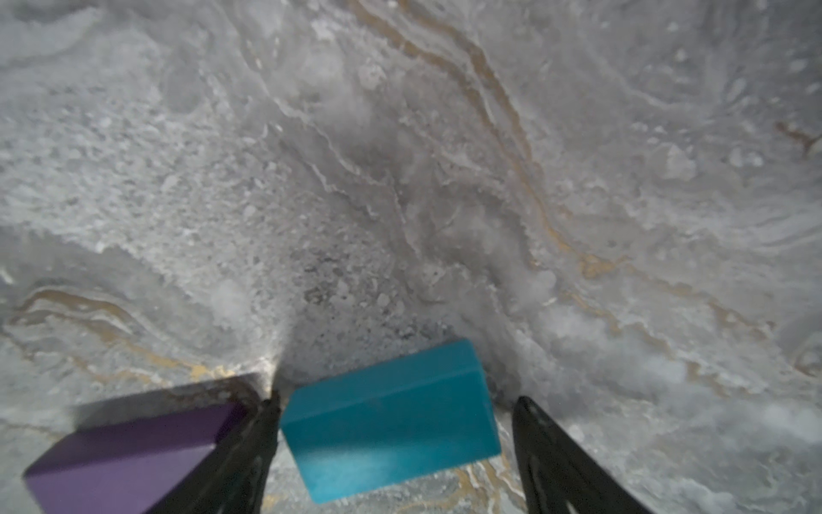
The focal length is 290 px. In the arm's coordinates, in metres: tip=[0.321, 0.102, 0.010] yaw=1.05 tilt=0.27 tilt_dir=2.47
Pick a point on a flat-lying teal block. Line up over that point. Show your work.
Flat-lying teal block: pixel (392, 422)
Where the gripper would land: (401, 416)
Error right in the image ~ -0.004 m
Error up in the image ~ 0.007 m, after correcting for the viewing angle (in raw pixels, the point is below the landing spot)
Image right, in the arm's axes = (cos(yaw), sin(yaw)) = (cos(1.05), sin(1.05)) = (0.498, 0.867)
Image up, in the arm's axes = (-sin(yaw), cos(yaw)) = (-0.867, 0.498)
Move = error right * image right + error up * image up = -0.004 * (0.498, 0.867) + 0.007 * (-0.867, 0.498) = (-0.008, 0.000) m
Target = tip + move = (0.321, 0.102) + (-0.008, 0.000) = (0.313, 0.102) m
Distance to move = sqrt((-0.008)**2 + 0.000**2) = 0.008 m
Lined up to begin with (within 0.02 m)? 0.008 < 0.02, so yes
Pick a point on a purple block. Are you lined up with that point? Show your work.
Purple block: pixel (109, 470)
Where the gripper would land: (401, 416)
Error right in the image ~ -0.086 m
Error up in the image ~ -0.008 m
Image right, in the arm's axes = (cos(yaw), sin(yaw)) = (cos(1.05), sin(1.05)) = (0.498, 0.867)
Image up, in the arm's axes = (-sin(yaw), cos(yaw)) = (-0.867, 0.498)
Move = error right * image right + error up * image up = -0.086 * (0.498, 0.867) + (-0.008) * (-0.867, 0.498) = (-0.036, -0.079) m
Target = tip + move = (0.321, 0.102) + (-0.036, -0.079) = (0.285, 0.023) m
Distance to move = sqrt((-0.036)**2 + (-0.079)**2) = 0.087 m
Lined up (within 0.02 m)? 0.087 >= 0.02, so no
